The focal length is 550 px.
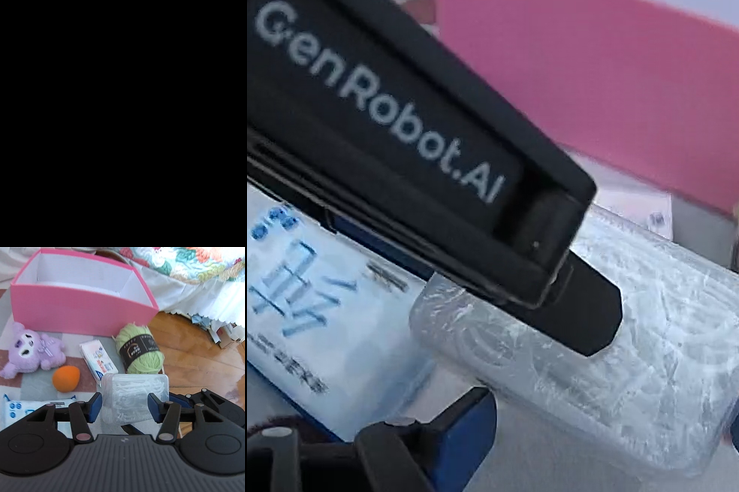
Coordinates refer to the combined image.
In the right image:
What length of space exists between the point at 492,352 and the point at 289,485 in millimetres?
65

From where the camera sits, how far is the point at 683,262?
125 millimetres

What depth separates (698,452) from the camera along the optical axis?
4.18 inches

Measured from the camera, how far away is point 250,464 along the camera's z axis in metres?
0.08

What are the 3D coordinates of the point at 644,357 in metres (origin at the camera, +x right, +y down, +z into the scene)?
(0.033, 0.024, 0.117)

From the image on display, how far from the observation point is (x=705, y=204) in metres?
0.30

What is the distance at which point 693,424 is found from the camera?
0.11 m

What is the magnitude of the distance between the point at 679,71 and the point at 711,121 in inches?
1.18

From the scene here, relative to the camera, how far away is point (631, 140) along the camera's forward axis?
30.5 centimetres

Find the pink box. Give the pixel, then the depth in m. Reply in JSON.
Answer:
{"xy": [688, 72], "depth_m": 0.253}

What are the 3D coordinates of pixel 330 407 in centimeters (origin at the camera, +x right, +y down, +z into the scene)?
(-7.4, 7.0, 23.6)

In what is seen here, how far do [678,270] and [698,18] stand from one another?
16.1 cm

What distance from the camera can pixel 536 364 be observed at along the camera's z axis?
124mm

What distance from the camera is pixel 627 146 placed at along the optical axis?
31.1 centimetres

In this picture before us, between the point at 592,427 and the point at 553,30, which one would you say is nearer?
the point at 592,427

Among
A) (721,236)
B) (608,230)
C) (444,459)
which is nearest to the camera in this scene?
(444,459)

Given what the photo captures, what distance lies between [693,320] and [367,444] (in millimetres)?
75

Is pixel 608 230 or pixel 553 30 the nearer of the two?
pixel 608 230
